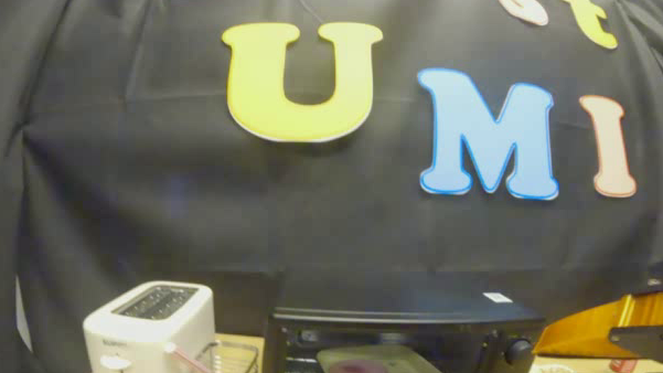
Check if the white toaster at pixel (148,347) is closer to camera than pixel (243,284). True or false? true
Check if pixel (360,306) is closer to camera than pixel (156,140). True or false? true
Check if pixel (262,298) is closer to camera than pixel (421,290). True or false? false
how far apart pixel (262,298) and the white toaster at pixel (148,347)
I need it in centimetres. 36.6
How far does pixel (350,199) lie from the point of view of this shot? I need it in centimetres. 71.4
